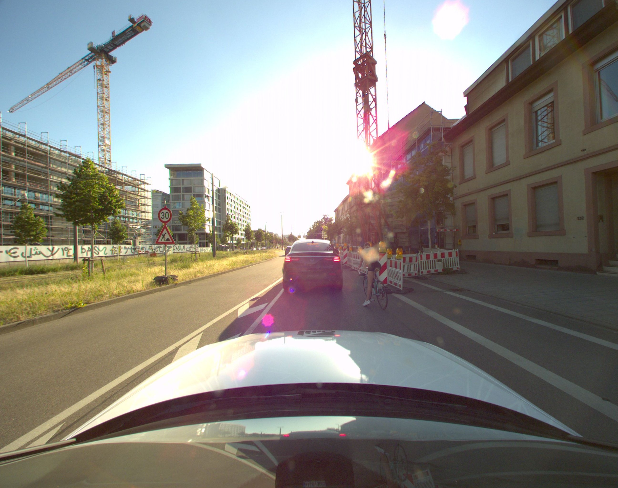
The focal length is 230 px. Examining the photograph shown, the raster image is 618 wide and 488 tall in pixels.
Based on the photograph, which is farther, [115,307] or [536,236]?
[536,236]

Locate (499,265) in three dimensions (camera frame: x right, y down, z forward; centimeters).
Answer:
(948, 115, 1177)

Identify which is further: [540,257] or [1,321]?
[540,257]

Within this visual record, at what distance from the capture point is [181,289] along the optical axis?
8141 mm

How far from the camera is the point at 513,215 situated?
11286 millimetres

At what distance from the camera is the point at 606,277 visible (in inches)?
294

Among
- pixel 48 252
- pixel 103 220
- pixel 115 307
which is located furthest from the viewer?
pixel 48 252

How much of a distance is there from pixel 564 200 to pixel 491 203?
3636mm

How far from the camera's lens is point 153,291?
24.9 feet

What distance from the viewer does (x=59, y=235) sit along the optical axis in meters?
42.6

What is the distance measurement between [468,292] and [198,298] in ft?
27.0

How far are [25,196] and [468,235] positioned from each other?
61.3 m

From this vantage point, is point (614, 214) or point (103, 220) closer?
point (614, 214)

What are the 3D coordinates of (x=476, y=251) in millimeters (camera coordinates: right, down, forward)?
(9728, 534, 13805)

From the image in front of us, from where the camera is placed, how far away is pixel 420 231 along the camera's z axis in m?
17.1

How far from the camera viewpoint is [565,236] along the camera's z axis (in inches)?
356

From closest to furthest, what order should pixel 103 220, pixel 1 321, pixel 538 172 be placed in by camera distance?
pixel 1 321 < pixel 538 172 < pixel 103 220

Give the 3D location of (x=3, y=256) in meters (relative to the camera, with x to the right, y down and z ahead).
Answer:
(-39.55, 1.74, 29.52)

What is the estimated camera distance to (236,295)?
23.3ft

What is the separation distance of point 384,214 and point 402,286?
10.1m

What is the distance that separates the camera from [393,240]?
1539cm

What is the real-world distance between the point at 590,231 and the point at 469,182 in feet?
22.4

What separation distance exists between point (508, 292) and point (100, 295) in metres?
11.7
